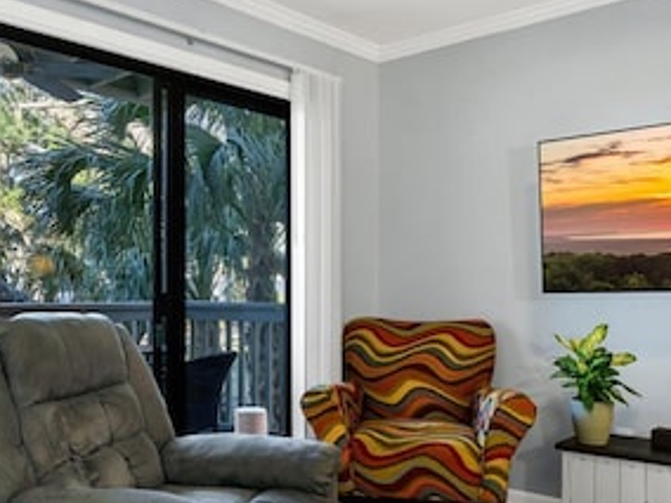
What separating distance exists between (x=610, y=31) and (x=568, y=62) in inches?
8.3

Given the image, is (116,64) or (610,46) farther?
(610,46)

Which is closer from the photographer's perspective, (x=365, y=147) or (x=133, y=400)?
(x=133, y=400)

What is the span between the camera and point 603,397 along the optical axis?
322 cm

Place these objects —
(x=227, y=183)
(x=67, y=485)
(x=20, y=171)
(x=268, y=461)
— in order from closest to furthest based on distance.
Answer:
1. (x=67, y=485)
2. (x=268, y=461)
3. (x=20, y=171)
4. (x=227, y=183)

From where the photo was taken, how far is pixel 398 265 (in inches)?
168

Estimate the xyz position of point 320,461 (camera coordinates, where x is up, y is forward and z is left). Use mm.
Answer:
(-619, 2145, 48)

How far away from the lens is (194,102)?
344 cm

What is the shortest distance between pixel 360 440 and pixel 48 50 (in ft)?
6.56

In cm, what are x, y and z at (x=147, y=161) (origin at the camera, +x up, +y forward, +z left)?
(38, 323, 82)

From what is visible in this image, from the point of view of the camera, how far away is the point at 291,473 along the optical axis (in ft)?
7.01

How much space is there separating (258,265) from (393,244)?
89 centimetres

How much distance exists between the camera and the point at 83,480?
1.94 meters

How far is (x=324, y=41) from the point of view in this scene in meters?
4.08

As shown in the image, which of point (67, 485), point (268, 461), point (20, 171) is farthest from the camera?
point (20, 171)

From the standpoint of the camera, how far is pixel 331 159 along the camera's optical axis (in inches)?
156

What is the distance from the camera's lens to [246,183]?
373cm

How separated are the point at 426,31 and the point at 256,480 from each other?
110 inches

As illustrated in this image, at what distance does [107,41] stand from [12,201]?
74 centimetres

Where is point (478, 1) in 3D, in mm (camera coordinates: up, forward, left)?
(1156, 3783, -648)

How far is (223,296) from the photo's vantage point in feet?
11.7

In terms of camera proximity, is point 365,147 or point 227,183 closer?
point 227,183

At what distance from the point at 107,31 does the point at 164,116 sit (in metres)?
0.44
